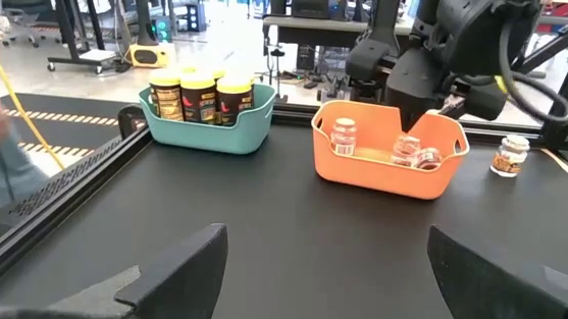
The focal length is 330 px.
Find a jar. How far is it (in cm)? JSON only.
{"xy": [511, 154], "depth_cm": 50.7}
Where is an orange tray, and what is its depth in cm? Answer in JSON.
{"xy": [352, 169], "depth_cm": 45.0}
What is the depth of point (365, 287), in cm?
32.2
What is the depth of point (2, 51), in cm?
415.5
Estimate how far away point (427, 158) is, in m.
0.48
